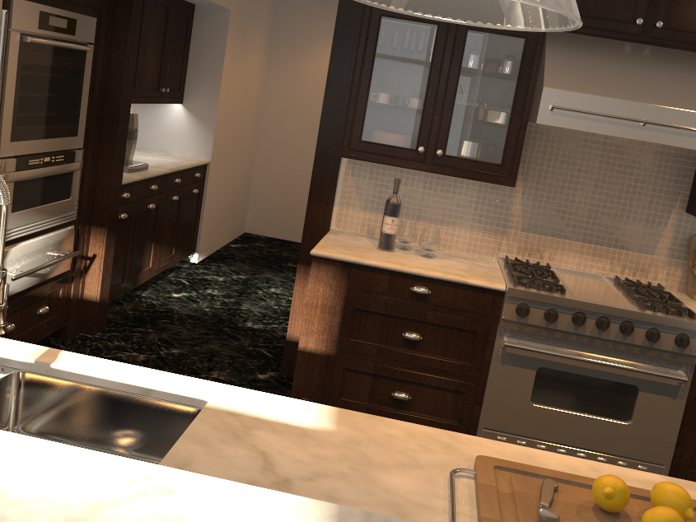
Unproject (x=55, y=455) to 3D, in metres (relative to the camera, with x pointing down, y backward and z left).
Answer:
(0.28, -1.10, 0.43)

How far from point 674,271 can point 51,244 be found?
10.9 ft

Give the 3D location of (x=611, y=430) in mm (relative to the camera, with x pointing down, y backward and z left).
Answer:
(794, -3490, -1243)

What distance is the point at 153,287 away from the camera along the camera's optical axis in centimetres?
550

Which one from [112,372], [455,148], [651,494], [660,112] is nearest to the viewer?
[651,494]

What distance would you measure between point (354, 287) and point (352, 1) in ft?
5.09

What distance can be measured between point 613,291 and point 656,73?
1.09 meters

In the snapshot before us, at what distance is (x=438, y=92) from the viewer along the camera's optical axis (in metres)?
3.57

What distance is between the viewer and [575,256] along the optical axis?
13.0ft

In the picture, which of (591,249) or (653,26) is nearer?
(653,26)

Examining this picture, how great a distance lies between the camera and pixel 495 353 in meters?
3.48

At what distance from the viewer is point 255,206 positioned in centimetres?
778

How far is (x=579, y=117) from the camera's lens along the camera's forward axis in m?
3.23

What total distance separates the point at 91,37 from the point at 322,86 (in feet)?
12.6

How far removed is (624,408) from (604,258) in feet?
2.78

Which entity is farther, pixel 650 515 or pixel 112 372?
pixel 112 372

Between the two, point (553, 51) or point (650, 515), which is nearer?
point (650, 515)

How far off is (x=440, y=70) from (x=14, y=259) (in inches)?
88.9

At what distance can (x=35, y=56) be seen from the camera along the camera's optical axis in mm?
3321

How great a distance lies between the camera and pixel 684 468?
11.5 feet

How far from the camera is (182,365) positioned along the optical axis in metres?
4.22

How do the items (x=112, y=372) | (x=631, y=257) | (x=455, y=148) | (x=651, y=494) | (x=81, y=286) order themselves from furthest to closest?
(x=81, y=286), (x=631, y=257), (x=455, y=148), (x=112, y=372), (x=651, y=494)

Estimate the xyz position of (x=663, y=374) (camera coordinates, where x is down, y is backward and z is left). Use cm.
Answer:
(51, -336, -144)
